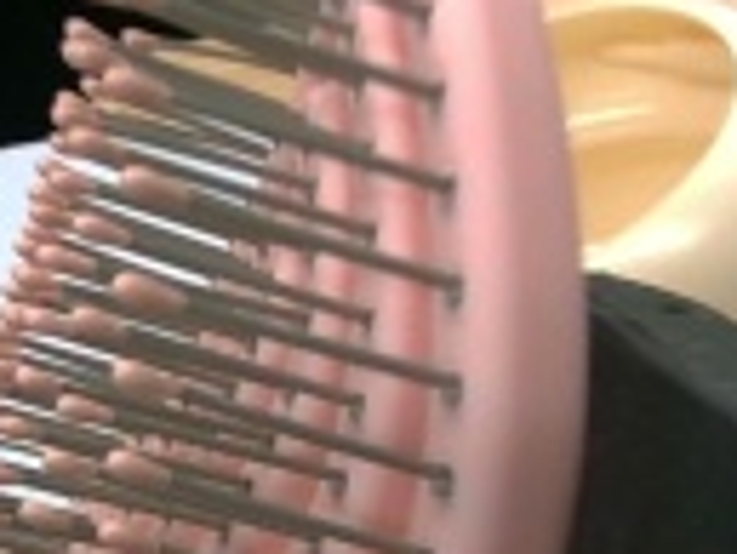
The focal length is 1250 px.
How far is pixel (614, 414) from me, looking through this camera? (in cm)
10 cm.
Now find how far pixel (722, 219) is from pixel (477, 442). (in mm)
134 mm.
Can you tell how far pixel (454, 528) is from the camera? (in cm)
7 cm.
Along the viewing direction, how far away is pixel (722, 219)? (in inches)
8 in.
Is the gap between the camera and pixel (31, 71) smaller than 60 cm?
No.
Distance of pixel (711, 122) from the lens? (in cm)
25 cm.
